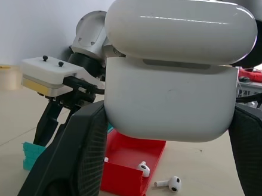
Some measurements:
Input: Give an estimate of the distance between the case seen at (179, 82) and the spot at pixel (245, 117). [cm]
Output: 2.7 cm
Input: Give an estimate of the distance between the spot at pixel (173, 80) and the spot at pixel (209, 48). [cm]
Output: 1.7 cm
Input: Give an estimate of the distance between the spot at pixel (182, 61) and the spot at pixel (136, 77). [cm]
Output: 1.7 cm
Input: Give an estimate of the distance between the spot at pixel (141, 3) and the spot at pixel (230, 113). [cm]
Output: 5.1 cm
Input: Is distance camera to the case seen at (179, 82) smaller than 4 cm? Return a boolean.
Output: false
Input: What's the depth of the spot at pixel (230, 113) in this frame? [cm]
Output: 8.6 cm
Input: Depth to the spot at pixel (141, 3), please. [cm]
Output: 7.6 cm
